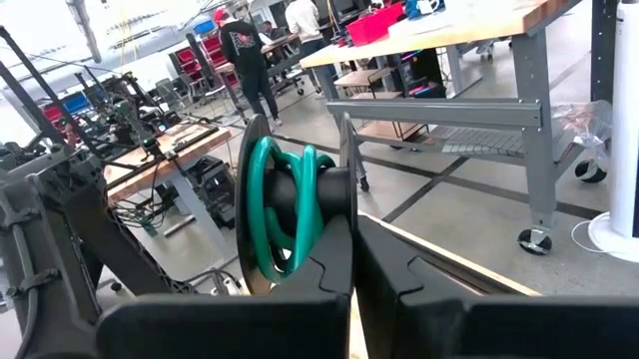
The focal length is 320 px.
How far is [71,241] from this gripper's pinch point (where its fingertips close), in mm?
297

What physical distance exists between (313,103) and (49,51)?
3626 mm

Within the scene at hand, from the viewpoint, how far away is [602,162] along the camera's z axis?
1.473 meters

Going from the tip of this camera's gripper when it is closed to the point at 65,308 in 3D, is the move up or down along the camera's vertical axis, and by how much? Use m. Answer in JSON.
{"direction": "down", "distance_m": 0.086}

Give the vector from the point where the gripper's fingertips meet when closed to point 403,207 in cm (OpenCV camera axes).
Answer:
(52.6, 17.6, 189.4)

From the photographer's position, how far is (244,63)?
4.234m

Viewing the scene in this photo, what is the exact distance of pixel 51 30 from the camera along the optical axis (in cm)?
420.3

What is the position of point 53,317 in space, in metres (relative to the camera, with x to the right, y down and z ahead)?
(-0.206, 0.110, 0.247)

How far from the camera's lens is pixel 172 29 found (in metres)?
4.805

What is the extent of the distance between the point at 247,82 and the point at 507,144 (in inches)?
146.10

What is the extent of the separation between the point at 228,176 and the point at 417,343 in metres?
2.602

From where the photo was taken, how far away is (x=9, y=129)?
13.239 ft

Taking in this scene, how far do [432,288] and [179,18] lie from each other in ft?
18.820

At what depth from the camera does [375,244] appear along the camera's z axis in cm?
8.2

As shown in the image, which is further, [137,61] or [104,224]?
[137,61]

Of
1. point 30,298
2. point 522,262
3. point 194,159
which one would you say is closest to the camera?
point 30,298

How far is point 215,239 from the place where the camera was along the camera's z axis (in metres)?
2.157

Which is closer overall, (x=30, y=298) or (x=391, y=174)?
(x=30, y=298)

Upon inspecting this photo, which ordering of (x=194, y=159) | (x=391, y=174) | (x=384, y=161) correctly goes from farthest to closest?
(x=384, y=161) → (x=391, y=174) → (x=194, y=159)

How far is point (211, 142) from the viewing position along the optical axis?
190.8 cm

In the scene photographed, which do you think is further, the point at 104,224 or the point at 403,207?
the point at 403,207

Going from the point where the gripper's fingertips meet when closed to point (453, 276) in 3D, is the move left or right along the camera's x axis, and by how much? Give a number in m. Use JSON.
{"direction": "right", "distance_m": 0.208}

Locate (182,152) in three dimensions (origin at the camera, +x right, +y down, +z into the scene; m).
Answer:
(-0.798, -0.146, 1.886)

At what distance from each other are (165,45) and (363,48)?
4458mm

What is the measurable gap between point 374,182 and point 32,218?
7.232 feet

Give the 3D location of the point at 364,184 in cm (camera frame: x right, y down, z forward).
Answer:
(34.4, 5.9, 234.6)

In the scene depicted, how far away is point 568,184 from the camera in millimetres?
1663
